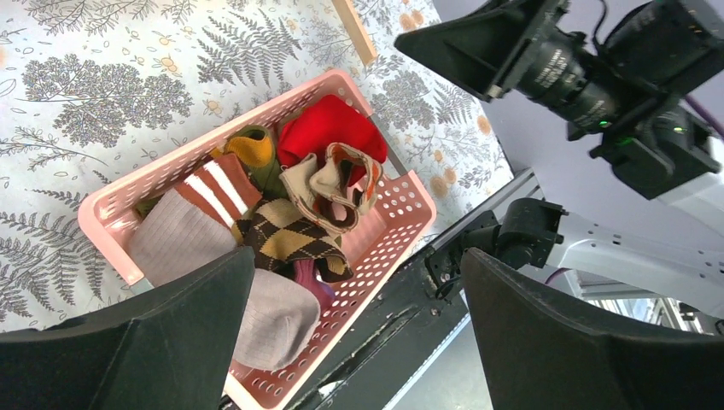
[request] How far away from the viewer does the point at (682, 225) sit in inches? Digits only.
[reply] 25.8
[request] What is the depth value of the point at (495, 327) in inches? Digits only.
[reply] 4.5
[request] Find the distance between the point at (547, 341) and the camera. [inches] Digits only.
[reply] 3.2
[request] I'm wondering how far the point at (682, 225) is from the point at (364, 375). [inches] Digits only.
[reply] 25.2
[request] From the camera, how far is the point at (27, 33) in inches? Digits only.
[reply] 12.4
